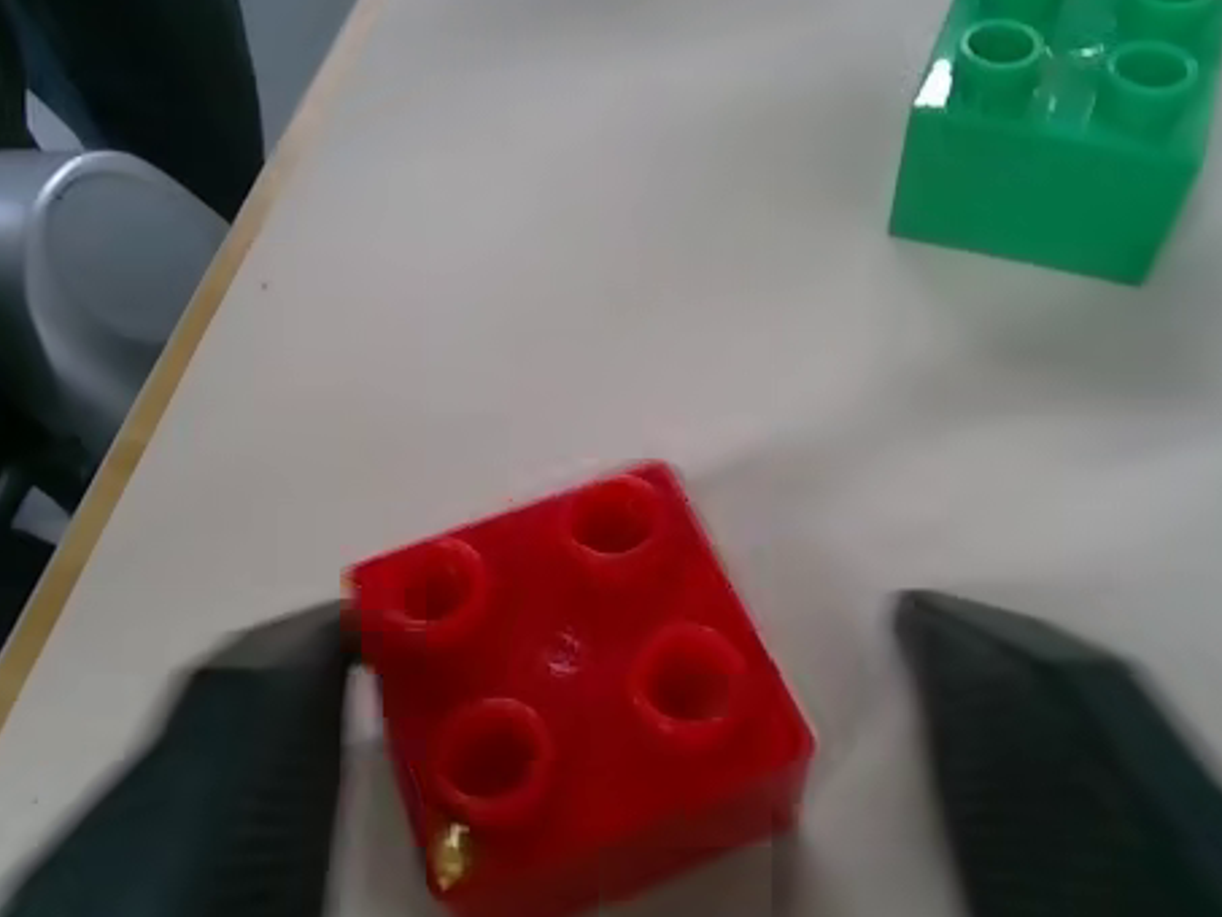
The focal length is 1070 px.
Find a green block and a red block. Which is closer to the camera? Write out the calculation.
Green block: at (1058, 133), depth ≈ 12.1 cm
Red block: at (594, 721), depth ≈ 8.6 cm
Depths: 8.6 < 12.1
Closer to the camera: red block
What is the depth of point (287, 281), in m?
0.149
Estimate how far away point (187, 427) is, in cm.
13.5
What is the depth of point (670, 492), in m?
0.097
